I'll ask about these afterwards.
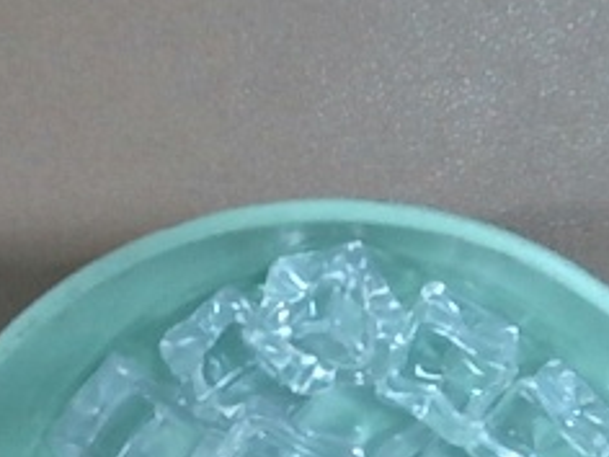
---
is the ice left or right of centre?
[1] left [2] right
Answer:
[2] right
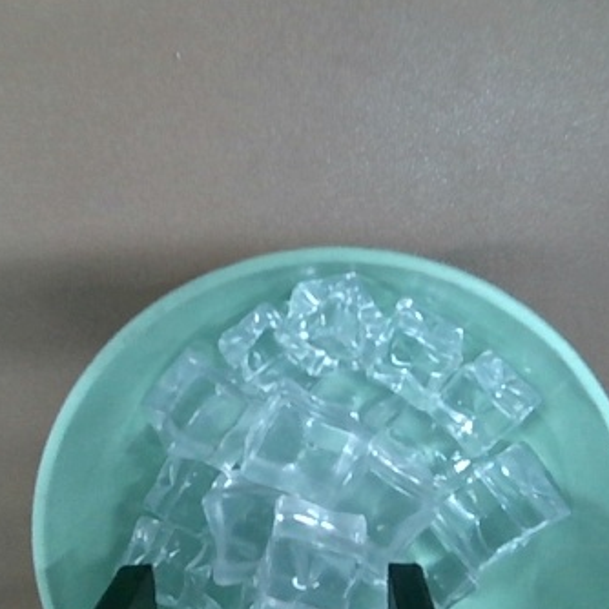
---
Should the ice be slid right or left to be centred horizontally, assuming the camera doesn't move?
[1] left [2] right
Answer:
[1] left
